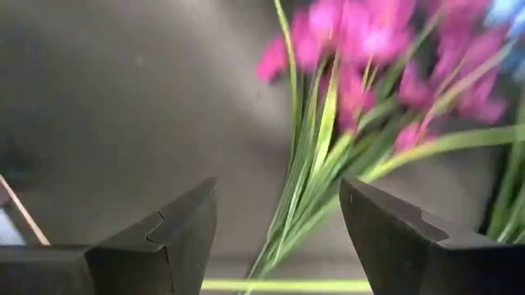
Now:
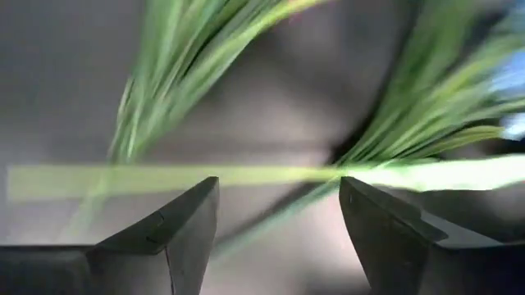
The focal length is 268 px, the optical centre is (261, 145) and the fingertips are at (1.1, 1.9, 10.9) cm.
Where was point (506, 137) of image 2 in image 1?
out of view
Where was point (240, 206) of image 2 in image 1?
out of view
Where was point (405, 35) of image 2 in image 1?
[498, 171]
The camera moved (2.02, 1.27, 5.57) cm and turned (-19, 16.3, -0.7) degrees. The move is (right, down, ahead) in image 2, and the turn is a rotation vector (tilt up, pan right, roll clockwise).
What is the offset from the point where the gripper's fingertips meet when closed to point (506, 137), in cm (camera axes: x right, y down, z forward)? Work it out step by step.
In image 1: out of view, so can't triangulate
Estimated depth ≈ 13.8 cm
Right of the camera ≈ 12.8 cm
Down from the camera ≈ -0.4 cm
From the fingertips = (right, down, depth) − fingertips = (12.8, -0.4, 13.8) − (1.1, 1.9, 10.9) = (11.7, -2.3, 2.9) cm
Would closing now pinch that exact spot? no
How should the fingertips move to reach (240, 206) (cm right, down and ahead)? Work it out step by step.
In image 1: out of view, so can't triangulate
Estimated depth ≈ 16.3 cm
Right of the camera = (x − centre x) × depth ÷ focal length = (240 − 261) × 16.3 ÷ 268 = -1.3 cm
Down from the camera = (y − centre y) × depth ÷ focal length = (206 − 145) × 16.3 ÷ 268 = 3.7 cm
From the fingertips = (right, down, depth) − fingertips = (-1.3, 3.7, 16.3) − (1.1, 1.9, 10.9) = (-2.4, 1.8, 5.4) cm
Would closing now pinch that exact spot? no
